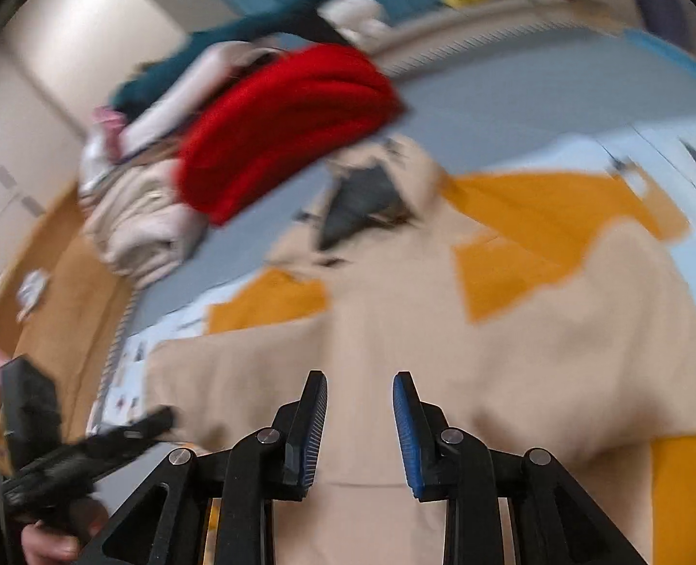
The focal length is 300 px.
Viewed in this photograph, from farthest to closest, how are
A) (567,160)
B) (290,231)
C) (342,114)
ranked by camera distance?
(342,114), (290,231), (567,160)

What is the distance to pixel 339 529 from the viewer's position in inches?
7.04

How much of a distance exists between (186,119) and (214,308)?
540 millimetres

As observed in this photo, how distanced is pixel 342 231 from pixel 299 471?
12.25 inches

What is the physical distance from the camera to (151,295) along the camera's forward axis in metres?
0.88

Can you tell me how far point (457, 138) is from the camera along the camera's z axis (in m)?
0.41

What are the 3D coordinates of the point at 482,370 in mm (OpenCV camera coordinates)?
(98, 63, 195)

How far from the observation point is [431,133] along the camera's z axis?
45.8 cm

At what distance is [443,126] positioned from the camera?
45.4 centimetres

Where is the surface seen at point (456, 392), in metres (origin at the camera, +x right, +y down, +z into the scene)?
(0.079, 0.079, 0.197)

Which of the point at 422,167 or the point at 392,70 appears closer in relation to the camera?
the point at 422,167

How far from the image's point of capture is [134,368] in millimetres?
650

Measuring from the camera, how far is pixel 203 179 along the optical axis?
2.053 feet

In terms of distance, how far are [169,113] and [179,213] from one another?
28.8 centimetres

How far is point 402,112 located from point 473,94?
165 millimetres

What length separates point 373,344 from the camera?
26.5cm

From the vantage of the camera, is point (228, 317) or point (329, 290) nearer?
point (329, 290)

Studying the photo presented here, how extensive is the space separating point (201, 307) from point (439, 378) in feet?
1.70

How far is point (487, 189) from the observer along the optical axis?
11.70 inches

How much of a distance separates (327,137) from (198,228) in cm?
45.1

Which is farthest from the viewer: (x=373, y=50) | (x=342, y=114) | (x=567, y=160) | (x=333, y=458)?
(x=373, y=50)

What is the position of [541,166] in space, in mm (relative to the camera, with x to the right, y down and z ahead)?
(229, -143, 283)
